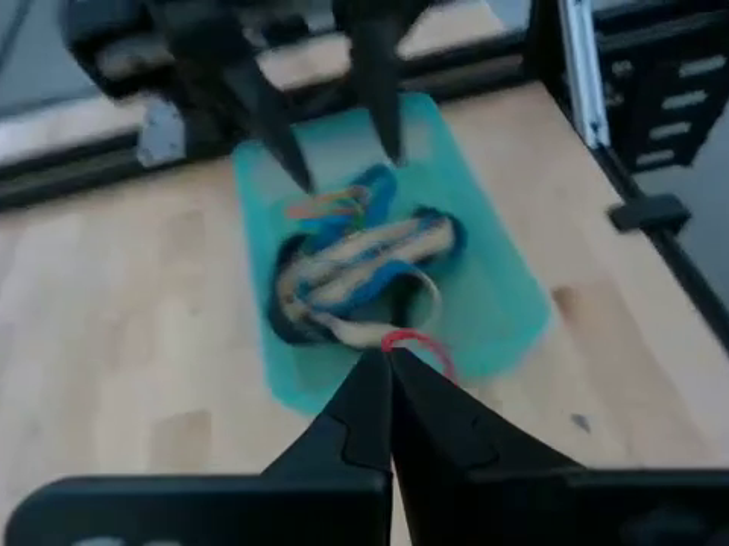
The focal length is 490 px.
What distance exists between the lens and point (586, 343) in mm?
364

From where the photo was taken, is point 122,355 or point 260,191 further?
point 260,191

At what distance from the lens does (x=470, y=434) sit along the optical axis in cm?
6.7

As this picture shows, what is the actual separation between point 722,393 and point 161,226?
483mm

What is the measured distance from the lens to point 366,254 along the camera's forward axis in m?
0.383

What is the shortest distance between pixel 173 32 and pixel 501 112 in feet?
1.320

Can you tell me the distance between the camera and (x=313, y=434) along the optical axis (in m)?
0.067

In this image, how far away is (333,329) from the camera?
1.171 ft

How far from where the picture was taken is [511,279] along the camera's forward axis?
336mm

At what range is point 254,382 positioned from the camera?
0.378m

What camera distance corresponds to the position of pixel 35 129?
0.605 m

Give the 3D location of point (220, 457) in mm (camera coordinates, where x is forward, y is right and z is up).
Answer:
(349, -104, -134)

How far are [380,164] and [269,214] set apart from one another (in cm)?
11.7

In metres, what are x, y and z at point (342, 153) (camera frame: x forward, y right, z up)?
(0.480, -0.022, 0.116)

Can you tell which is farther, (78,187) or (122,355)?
(78,187)

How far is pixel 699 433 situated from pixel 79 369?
465mm

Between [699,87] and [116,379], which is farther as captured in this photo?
[699,87]
